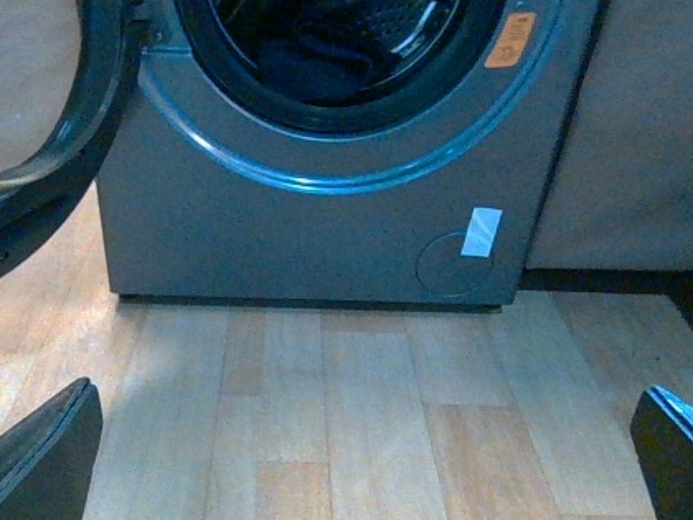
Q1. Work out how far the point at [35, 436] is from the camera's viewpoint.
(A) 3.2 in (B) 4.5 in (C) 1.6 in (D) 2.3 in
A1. A

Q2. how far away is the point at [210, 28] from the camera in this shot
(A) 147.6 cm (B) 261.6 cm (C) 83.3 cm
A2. C

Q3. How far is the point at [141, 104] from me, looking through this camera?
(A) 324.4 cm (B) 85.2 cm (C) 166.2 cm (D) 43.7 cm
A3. B

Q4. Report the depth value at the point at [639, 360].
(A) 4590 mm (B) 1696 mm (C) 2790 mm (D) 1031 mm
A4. D

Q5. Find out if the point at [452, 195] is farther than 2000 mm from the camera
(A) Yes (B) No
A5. B

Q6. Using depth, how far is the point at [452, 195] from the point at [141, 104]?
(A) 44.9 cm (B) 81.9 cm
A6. A

